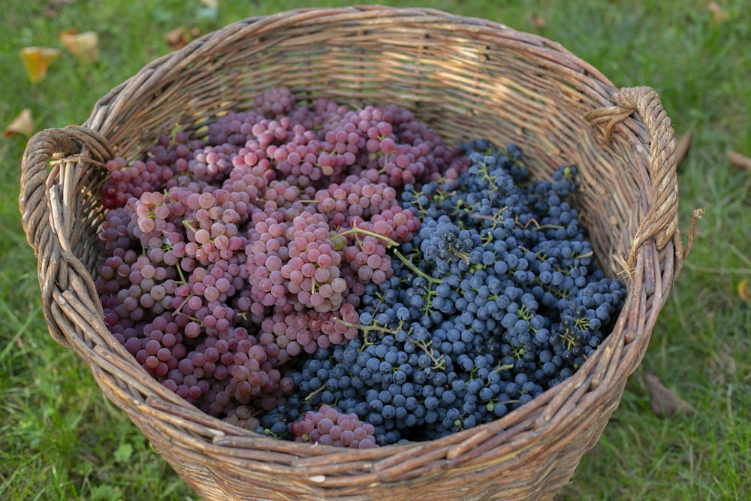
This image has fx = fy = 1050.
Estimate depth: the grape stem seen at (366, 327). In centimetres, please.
91.4

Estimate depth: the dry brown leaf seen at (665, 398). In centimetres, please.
110.5

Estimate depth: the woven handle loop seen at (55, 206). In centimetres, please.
90.1

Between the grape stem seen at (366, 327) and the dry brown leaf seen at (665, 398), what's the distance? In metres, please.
0.378

